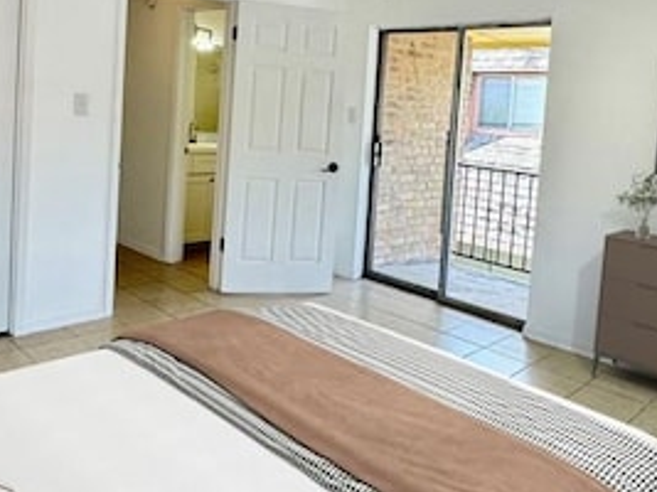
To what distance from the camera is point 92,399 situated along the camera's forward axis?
6.36ft

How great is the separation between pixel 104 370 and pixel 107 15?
243cm

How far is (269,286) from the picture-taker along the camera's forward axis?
16.5ft

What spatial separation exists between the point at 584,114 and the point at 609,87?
22cm

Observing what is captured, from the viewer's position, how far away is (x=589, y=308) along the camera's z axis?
417 cm

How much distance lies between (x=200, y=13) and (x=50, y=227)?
104 inches

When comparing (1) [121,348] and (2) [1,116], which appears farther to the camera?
(2) [1,116]

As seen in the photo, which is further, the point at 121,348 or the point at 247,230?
the point at 247,230

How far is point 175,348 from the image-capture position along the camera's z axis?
2.25 m

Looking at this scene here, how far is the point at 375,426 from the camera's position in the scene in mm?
1845

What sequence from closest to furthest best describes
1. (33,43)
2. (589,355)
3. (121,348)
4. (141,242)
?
1. (121,348)
2. (33,43)
3. (589,355)
4. (141,242)

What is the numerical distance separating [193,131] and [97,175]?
2.07 metres

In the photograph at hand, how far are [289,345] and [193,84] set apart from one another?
12.5 feet

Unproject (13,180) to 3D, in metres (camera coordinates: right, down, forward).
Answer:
(-1.74, -0.38, 3.67)

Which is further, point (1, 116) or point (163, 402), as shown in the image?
point (1, 116)

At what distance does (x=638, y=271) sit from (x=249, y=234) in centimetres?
252

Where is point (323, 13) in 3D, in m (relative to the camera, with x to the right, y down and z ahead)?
(-0.05, -1.73, 4.78)

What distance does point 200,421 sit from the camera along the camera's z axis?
1882 mm

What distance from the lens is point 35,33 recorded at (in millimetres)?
3482

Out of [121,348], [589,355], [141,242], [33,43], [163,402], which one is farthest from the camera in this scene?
[141,242]

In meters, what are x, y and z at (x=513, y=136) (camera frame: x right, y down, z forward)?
(1.62, -1.01, 5.98)

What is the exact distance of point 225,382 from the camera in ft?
6.67

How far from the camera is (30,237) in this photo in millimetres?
3771
